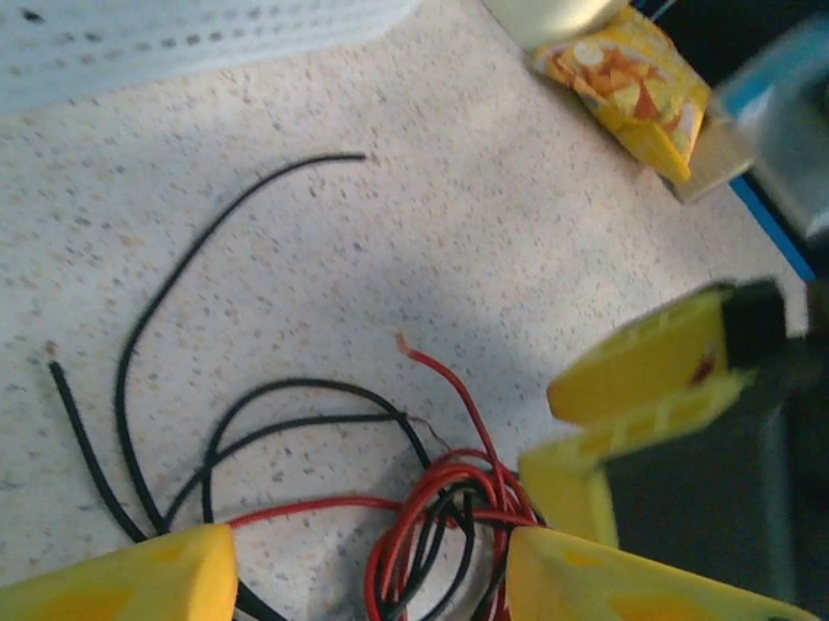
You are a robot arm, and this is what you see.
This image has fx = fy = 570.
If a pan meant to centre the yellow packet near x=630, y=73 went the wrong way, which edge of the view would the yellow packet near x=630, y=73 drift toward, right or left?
right
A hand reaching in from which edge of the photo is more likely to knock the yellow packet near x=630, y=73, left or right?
right
